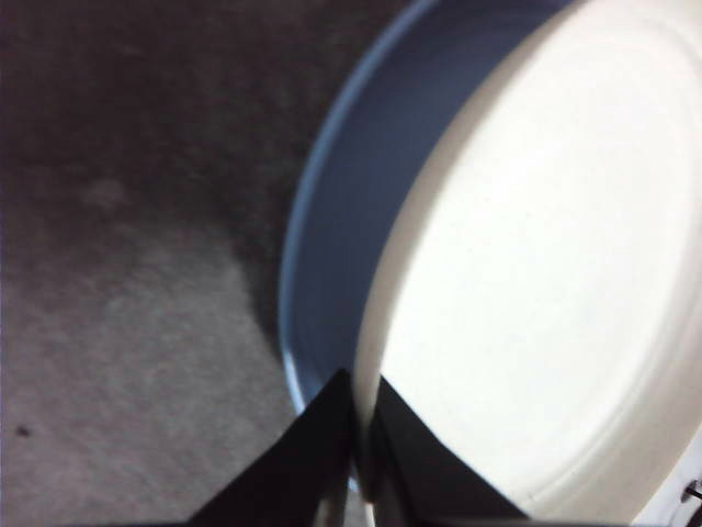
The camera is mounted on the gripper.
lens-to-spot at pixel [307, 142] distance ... 15.4 cm
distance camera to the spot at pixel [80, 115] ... 12.4 cm
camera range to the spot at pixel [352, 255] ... 16.6 cm
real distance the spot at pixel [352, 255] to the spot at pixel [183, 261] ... 5.3 cm
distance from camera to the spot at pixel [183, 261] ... 14.7 cm
